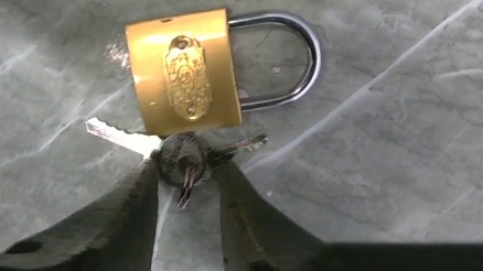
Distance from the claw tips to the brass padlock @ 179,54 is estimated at 4.2 centimetres.
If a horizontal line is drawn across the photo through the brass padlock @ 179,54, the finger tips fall below it.
